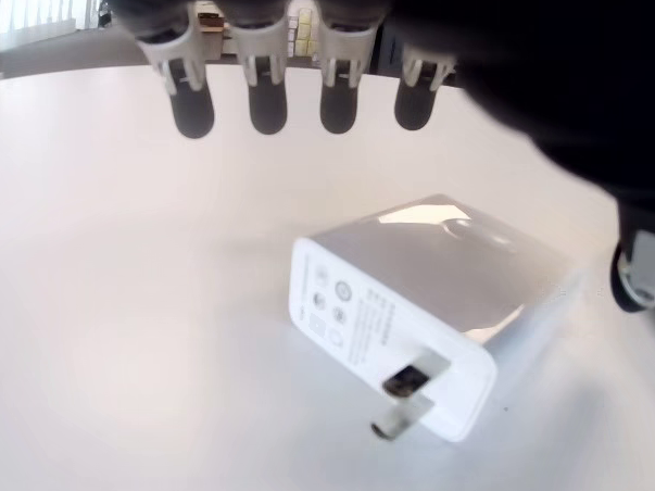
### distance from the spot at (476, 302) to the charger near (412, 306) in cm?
1.6 cm.

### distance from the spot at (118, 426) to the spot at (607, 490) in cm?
12.0 cm.

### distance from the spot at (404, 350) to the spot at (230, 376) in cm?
4.3 cm.

